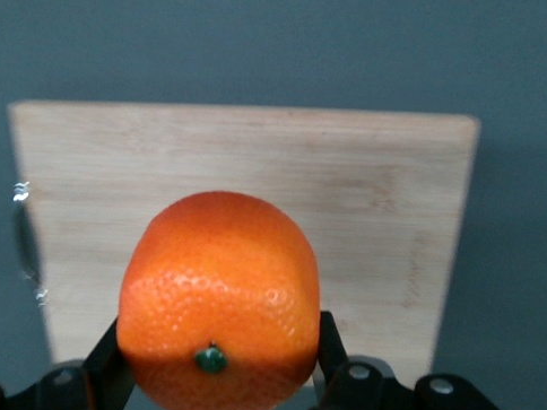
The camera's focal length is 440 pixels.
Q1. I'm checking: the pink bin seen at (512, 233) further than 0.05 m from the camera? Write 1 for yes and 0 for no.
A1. This image doesn't seem to have a pink bin in it.

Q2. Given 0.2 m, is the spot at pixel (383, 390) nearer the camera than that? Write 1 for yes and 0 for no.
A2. 1

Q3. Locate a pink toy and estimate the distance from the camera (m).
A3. I can't tell, because I don't see any pink toy.

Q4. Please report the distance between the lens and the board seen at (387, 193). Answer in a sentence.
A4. The board seen at (387, 193) is at a depth of 0.321 m.

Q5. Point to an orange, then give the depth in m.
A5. (219, 302), 0.123 m

